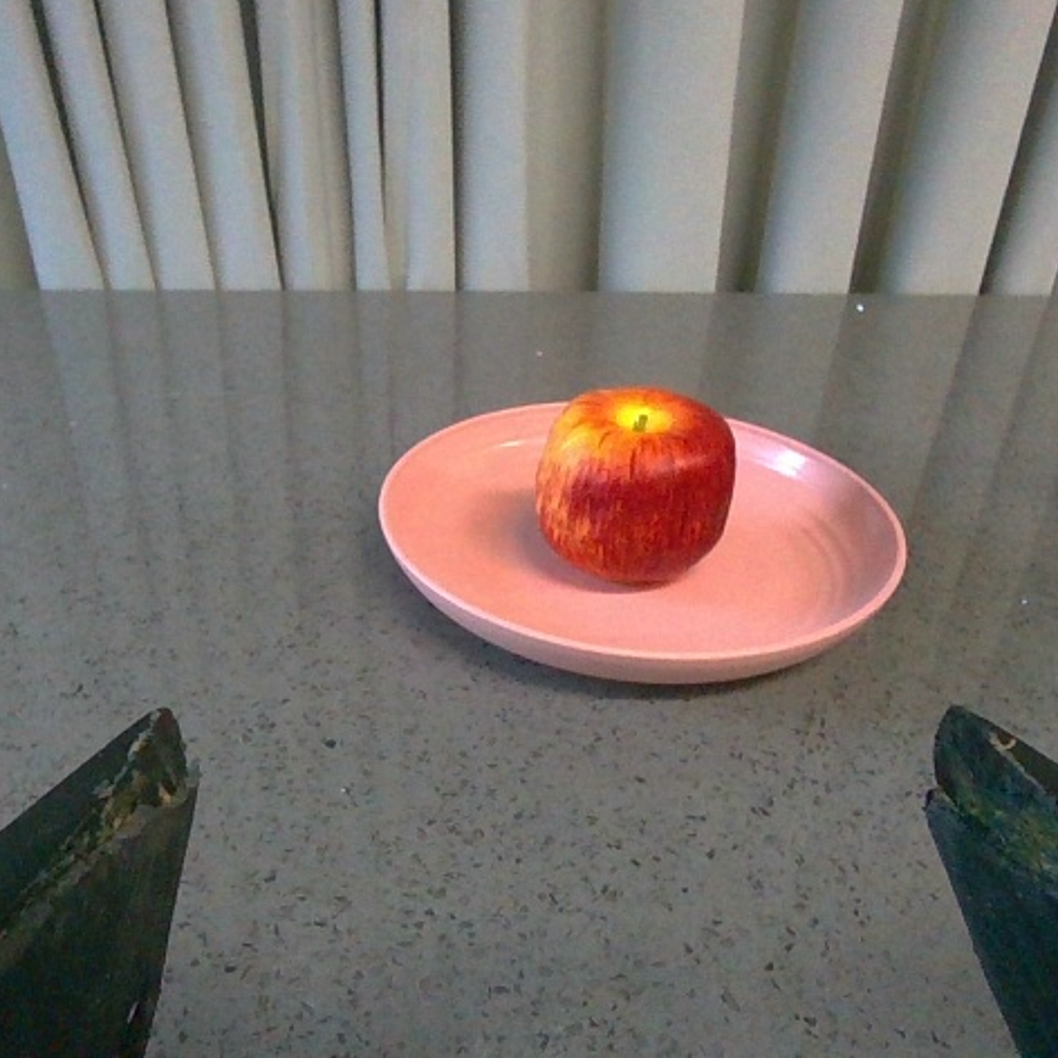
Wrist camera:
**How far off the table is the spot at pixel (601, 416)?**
about 7.0 centimeters

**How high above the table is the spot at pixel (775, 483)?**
about 1.7 centimeters

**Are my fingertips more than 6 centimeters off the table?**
yep

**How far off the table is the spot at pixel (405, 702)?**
about 0.0 centimeters

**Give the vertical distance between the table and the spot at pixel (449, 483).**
about 1.7 centimeters

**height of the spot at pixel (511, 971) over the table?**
about 0.0 centimeters

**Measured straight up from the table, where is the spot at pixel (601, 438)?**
about 6.7 centimeters

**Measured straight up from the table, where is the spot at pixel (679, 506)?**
about 4.9 centimeters

